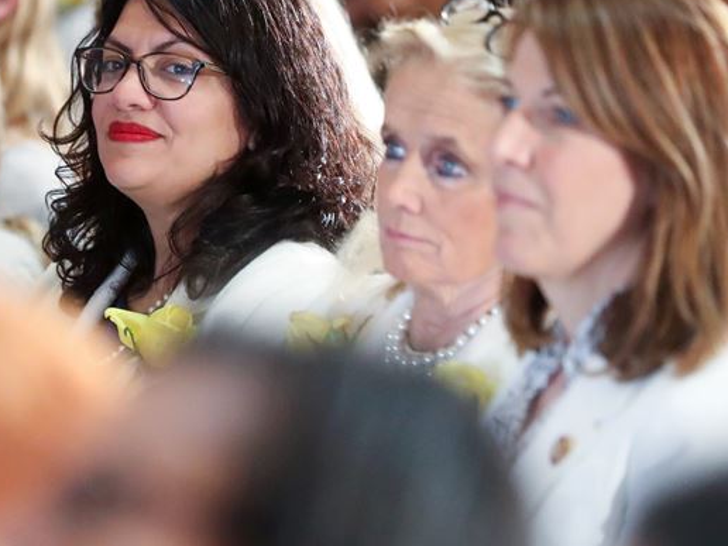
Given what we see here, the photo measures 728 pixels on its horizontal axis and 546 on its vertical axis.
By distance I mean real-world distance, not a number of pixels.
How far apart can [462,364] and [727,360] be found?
456 millimetres

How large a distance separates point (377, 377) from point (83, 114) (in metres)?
3.08

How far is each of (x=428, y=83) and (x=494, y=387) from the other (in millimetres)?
373

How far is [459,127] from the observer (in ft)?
10.7

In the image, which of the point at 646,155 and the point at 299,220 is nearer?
the point at 646,155

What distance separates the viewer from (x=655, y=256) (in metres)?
2.76

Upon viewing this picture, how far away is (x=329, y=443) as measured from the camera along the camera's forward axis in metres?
1.55

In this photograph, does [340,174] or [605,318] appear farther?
[340,174]

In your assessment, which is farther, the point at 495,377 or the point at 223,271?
the point at 223,271

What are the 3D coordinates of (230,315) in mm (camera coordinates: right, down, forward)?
(-147, 47, 3886)

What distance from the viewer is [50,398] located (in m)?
1.65

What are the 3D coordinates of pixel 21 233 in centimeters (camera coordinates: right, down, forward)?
(-55, -6, 566)

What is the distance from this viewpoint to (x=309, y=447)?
5.07 feet

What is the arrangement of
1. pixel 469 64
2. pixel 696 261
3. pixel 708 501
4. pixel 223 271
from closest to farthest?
pixel 708 501
pixel 696 261
pixel 469 64
pixel 223 271

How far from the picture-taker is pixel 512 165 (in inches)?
113

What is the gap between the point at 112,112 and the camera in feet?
14.2

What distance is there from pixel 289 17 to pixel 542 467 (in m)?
1.53

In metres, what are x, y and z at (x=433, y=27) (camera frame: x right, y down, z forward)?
(0.07, -0.24, 3.42)

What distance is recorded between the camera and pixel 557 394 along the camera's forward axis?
2957mm

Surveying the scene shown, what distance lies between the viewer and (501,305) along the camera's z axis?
3240 millimetres

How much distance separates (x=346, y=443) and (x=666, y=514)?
15cm

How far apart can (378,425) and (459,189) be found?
5.74 feet

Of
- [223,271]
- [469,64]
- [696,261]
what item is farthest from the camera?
[223,271]
